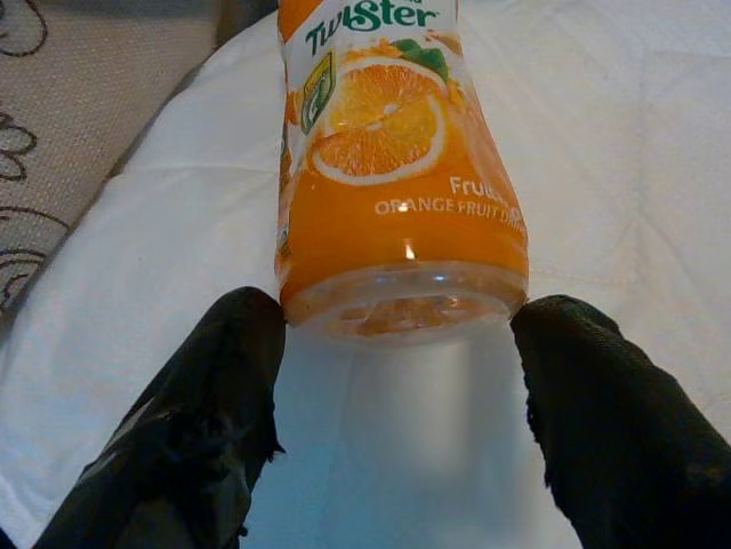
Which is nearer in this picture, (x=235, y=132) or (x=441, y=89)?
(x=441, y=89)

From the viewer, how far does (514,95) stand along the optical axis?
0.176 m

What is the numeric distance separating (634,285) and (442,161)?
0.328 ft

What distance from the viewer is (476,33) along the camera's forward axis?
0.184 metres

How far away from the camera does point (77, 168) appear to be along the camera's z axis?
0.489 ft

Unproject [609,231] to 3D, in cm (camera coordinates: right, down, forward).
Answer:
(8.6, -1.5, 16.0)

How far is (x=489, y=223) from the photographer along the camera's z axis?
0.090m

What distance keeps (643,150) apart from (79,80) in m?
0.197

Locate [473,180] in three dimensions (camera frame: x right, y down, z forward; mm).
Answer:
(22, -18, 92)

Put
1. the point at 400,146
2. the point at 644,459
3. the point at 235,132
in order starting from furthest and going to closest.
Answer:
the point at 235,132 > the point at 400,146 > the point at 644,459

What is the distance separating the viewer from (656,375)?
0.067 m

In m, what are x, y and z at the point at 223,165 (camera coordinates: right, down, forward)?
(-0.046, -0.037, 0.159)

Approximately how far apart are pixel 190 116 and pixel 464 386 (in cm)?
12.9

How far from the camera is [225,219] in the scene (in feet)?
0.499

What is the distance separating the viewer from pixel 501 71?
179 mm

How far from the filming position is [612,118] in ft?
0.578

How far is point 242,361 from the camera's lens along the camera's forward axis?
0.077m

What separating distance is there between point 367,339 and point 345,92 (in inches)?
2.39

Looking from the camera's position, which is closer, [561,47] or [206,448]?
[206,448]

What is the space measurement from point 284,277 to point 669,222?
14.1 centimetres

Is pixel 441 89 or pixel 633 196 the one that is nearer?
pixel 441 89

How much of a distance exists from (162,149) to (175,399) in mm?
116

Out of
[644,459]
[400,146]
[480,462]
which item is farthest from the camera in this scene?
[480,462]
